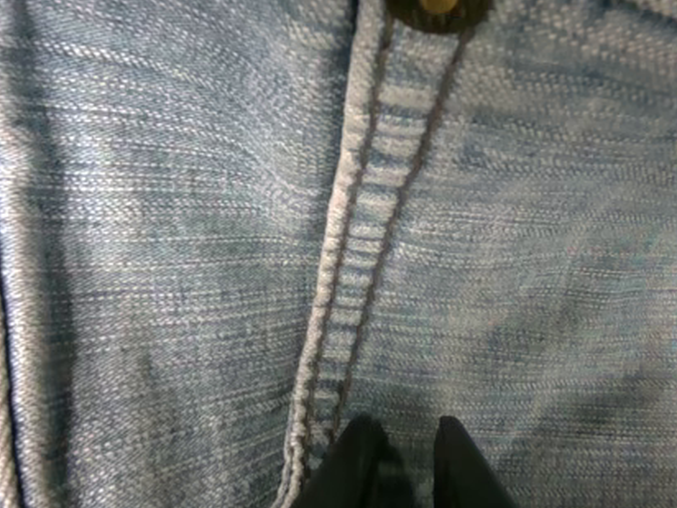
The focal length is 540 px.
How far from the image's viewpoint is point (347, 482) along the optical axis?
0.070 metres

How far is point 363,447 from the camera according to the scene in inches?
3.16

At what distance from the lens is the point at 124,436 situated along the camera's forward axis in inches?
4.06

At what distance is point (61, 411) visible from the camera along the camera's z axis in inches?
4.00

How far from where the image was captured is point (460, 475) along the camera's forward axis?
0.225 feet

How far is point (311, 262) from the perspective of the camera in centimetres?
9.8

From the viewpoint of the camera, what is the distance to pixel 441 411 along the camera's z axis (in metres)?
0.102

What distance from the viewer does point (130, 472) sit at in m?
0.104
